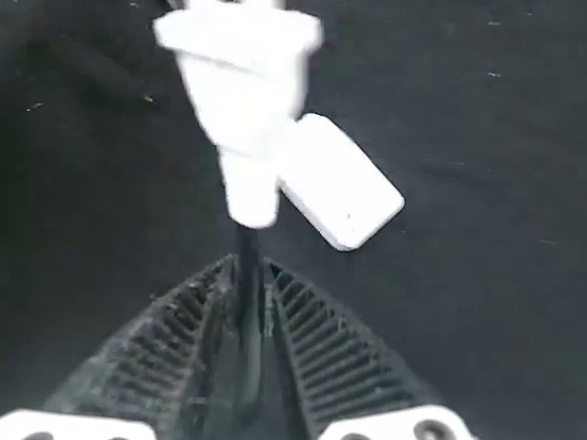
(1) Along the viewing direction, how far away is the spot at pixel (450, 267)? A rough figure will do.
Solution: 22 centimeters.
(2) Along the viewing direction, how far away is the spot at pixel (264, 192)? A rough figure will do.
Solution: 11 centimeters.
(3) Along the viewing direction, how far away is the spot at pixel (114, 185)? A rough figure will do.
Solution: 19 centimeters.
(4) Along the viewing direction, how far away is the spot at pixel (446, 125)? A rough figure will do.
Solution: 22 centimeters.
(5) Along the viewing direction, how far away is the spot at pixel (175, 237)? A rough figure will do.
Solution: 19 centimeters.
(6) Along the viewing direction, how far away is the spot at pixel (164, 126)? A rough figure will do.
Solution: 19 centimeters.
